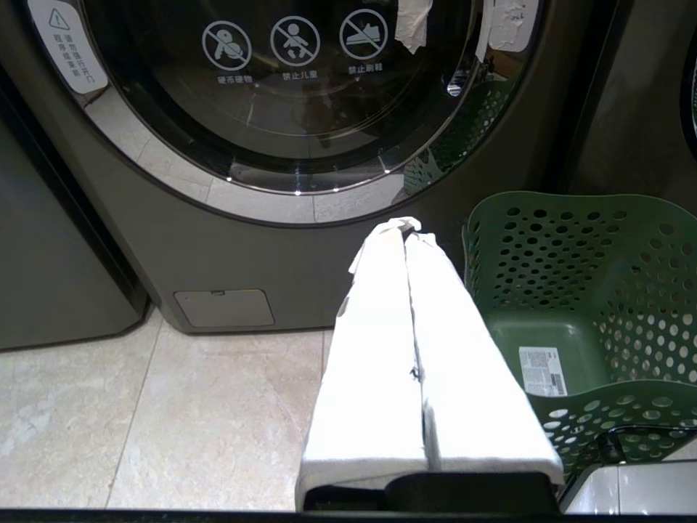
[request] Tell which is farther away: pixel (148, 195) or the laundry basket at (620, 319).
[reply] laundry basket at (620, 319)
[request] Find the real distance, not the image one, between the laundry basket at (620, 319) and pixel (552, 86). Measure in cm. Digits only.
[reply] 41.4
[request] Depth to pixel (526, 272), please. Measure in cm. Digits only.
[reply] 79.9
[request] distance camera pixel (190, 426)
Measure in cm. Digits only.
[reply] 80.5
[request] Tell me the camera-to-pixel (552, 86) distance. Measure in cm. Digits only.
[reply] 58.2
